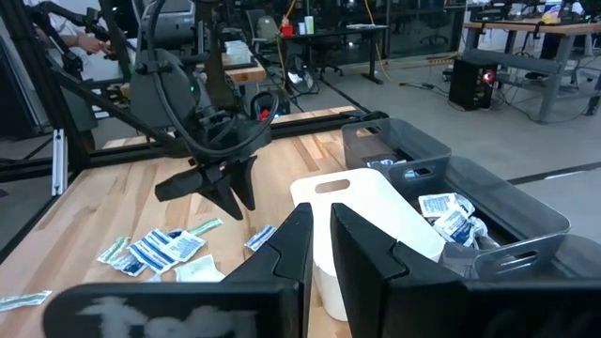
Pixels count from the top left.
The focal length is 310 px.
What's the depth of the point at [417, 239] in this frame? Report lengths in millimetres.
about 335 millimetres
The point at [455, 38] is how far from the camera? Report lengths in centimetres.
about 450.8 centimetres
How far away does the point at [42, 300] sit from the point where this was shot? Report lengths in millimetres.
about 385 millimetres
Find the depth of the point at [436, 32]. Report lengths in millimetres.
about 4422 millimetres
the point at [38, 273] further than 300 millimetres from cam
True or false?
true
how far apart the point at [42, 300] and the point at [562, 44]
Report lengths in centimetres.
about 319.4 centimetres
